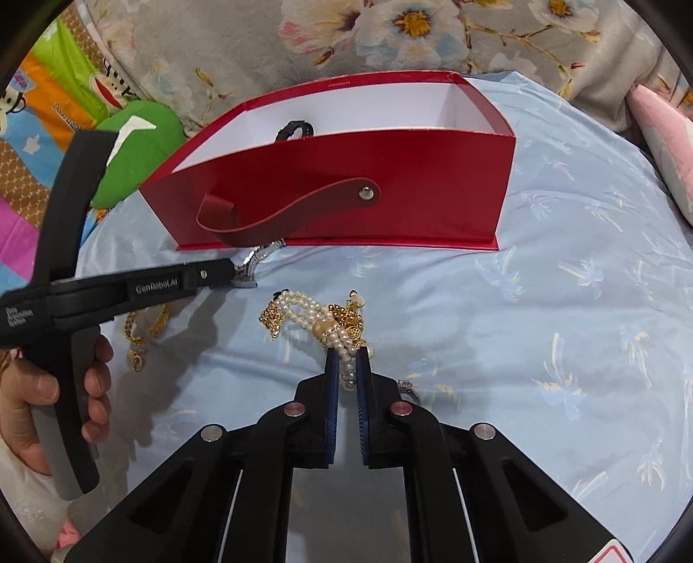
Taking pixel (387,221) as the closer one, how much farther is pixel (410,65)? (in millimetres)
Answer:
194 millimeters
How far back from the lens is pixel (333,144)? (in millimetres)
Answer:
144 millimeters
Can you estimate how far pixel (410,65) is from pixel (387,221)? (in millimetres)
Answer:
454 millimeters
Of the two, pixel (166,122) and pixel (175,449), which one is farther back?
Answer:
pixel (166,122)
